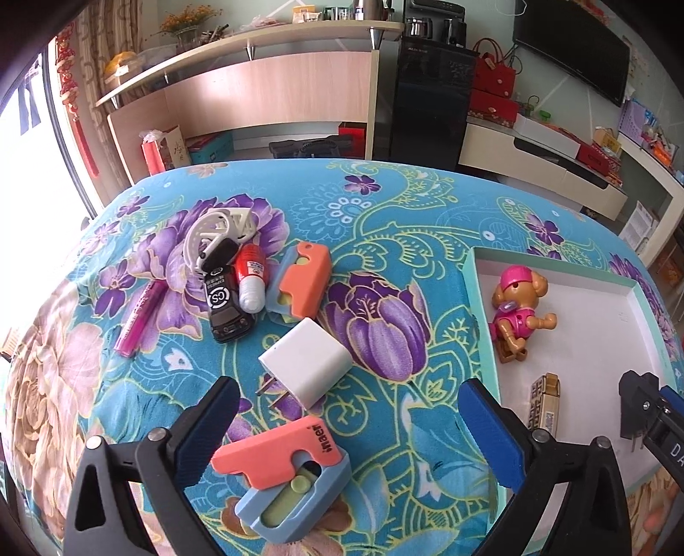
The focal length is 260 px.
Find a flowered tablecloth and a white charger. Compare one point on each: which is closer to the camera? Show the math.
Flowered tablecloth: pixel (384, 223), depth ≈ 25.1 cm
White charger: pixel (306, 364), depth ≈ 14.5 cm
Comparison: 14.5 < 25.1
Closer to the camera: white charger
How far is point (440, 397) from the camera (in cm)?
15.6
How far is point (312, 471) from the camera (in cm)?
11.8
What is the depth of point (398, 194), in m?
0.28
